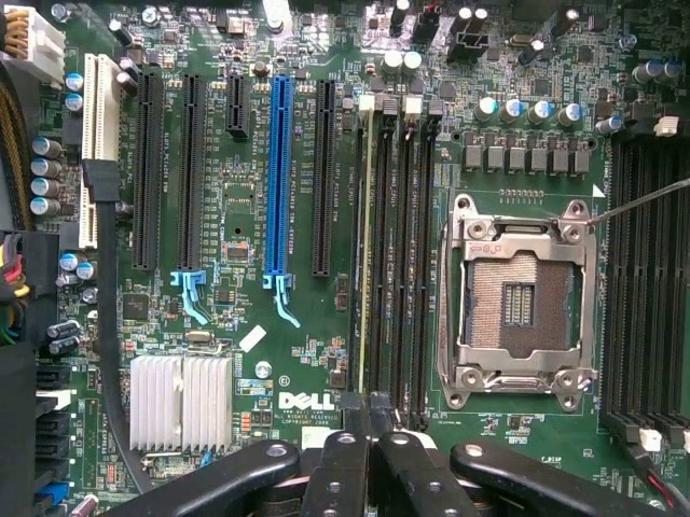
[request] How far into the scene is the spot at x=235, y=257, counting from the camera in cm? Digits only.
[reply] 20.1
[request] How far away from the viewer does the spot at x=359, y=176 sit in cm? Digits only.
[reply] 20.1
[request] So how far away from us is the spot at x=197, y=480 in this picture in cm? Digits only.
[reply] 8.6
